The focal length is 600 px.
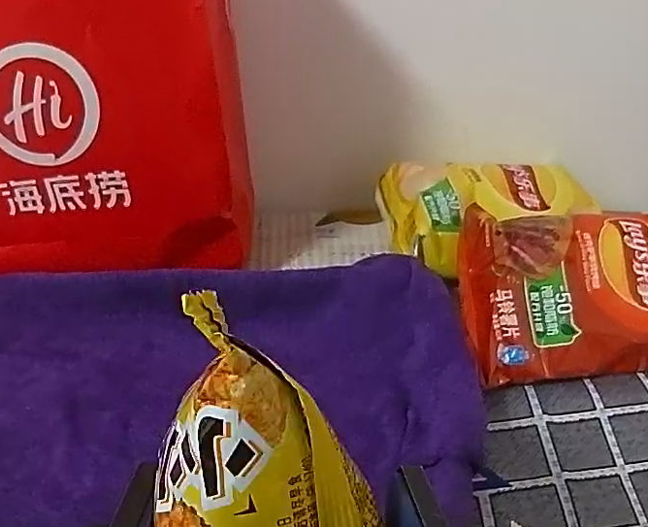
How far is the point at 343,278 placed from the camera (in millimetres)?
369

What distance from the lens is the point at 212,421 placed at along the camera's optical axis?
95 millimetres

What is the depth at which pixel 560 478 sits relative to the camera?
0.279 metres

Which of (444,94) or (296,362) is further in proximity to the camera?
(444,94)

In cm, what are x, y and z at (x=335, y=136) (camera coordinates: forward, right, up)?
(47.7, 1.0, 10.3)

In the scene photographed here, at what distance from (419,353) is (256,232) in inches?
8.00

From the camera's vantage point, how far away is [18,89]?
310 mm

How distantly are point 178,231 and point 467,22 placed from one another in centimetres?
26.9

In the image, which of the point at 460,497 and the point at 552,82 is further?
the point at 552,82

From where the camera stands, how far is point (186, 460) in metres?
0.094

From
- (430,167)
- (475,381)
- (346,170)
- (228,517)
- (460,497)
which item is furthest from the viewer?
(346,170)

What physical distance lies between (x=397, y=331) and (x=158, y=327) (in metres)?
0.150

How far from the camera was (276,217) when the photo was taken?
49.3 centimetres

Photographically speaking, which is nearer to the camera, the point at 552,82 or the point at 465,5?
the point at 465,5

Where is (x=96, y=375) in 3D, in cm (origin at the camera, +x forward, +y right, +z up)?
(34.2, -13.9, -6.7)

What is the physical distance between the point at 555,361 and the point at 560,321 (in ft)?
0.075

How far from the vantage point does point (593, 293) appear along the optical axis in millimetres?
328

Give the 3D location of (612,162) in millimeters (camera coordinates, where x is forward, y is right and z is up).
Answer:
(505, 268, 98)

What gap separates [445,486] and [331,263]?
0.721 ft

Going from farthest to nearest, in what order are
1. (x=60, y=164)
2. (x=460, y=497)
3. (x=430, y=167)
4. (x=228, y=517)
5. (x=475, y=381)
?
1. (x=430, y=167)
2. (x=60, y=164)
3. (x=475, y=381)
4. (x=460, y=497)
5. (x=228, y=517)

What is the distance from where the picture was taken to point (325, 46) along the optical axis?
1.424 ft

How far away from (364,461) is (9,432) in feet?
0.676

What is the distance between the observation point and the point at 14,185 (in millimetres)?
353
